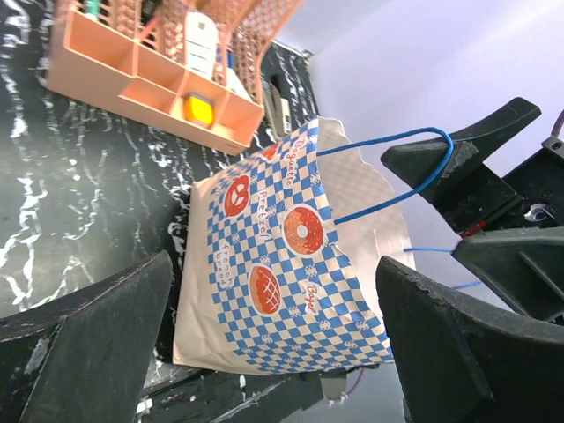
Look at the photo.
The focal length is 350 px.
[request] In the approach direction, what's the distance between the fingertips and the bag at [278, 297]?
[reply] around 0.079 m
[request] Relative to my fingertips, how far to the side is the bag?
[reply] right: 0.004 m
